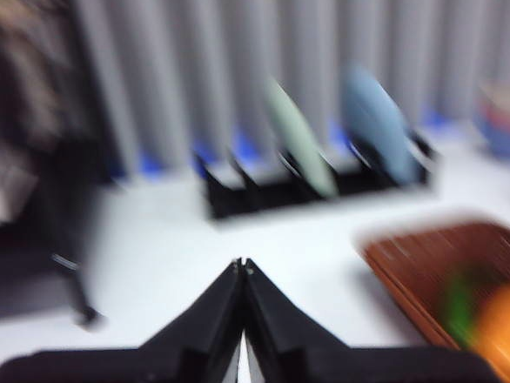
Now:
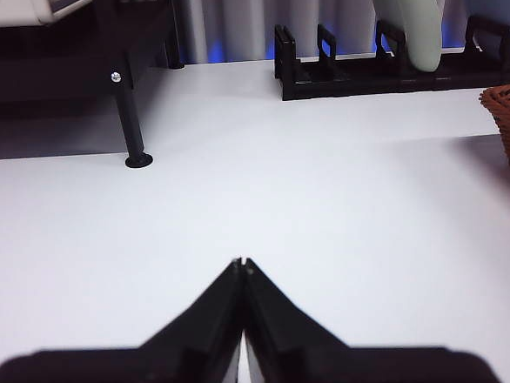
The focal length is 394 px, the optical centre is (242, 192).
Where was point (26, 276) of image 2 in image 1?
out of view
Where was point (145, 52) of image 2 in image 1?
[87, 214]
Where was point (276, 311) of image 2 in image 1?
on the gripper
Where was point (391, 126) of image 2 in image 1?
[298, 253]
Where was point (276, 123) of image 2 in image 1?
[205, 255]
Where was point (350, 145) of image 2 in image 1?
hidden
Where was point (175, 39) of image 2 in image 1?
[112, 165]
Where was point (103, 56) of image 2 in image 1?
[51, 246]
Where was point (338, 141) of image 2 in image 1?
hidden
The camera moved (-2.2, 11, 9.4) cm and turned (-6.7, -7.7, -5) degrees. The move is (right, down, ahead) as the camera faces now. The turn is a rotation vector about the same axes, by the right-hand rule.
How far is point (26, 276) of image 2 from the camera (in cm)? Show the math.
Same point in image 1: out of view, so can't triangulate
Estimated depth ≈ 28.1 cm
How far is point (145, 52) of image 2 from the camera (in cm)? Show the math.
Same point in image 1: (87, 214)
Lens distortion: small
Corrected for the turn = (87, 214) rotated by (6.7, 7.7, 5) degrees = (146, 157)
Parallax in y = 157 - 52 = 105 px
Pixels from centre = 157 - 192 = -35 px
Depth = (focal length × move down - pixels from centre × move ahead) / parallax = (394 × 11 - (-35) × 9.4) / 105 = (4334 - (-329)) / 105 = 4663 / 105 = 44.4 cm
